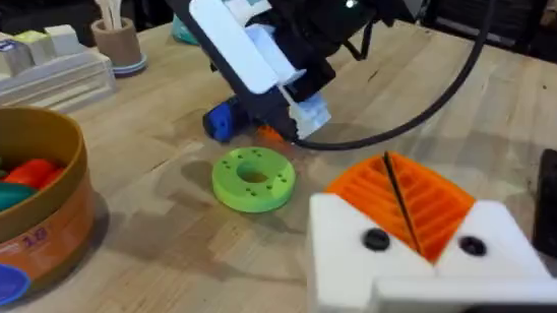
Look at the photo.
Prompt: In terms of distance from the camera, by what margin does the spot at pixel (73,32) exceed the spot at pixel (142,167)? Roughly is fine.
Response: About 7 centimeters

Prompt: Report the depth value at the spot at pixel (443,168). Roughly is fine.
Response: About 46 centimeters

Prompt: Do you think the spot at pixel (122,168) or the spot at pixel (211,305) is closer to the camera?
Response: The spot at pixel (211,305)

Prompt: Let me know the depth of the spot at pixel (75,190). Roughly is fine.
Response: About 28 centimeters

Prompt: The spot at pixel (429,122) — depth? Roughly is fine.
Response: About 54 centimeters

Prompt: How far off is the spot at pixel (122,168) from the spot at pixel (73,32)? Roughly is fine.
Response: About 21 centimeters

